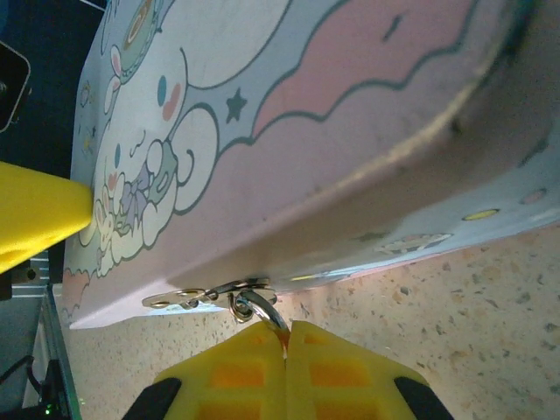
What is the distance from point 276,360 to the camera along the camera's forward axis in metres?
0.071

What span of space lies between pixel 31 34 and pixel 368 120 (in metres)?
0.713

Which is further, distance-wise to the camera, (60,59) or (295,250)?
(60,59)

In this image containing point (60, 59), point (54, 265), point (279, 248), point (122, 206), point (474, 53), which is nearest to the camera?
point (474, 53)

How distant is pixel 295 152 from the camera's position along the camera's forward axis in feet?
0.164

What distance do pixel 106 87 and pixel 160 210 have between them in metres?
0.072

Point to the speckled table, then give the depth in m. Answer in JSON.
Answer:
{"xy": [455, 324], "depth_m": 0.095}

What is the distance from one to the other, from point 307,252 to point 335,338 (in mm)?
24

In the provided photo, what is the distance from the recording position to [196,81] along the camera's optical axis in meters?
0.071

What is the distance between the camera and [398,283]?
0.360 feet

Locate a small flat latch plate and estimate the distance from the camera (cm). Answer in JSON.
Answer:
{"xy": [180, 298], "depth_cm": 9.8}

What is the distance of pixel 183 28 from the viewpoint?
0.077 m

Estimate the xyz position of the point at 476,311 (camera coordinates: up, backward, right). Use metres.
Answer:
(-0.026, -0.092, 0.053)

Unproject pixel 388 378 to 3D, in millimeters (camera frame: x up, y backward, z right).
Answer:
(-31, -63, 20)

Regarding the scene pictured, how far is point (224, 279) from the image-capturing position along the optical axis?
83 mm

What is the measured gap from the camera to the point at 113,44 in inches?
4.78

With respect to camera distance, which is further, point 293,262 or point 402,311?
point 402,311

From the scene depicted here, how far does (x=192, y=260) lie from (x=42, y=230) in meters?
0.073

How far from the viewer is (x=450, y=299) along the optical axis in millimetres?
97
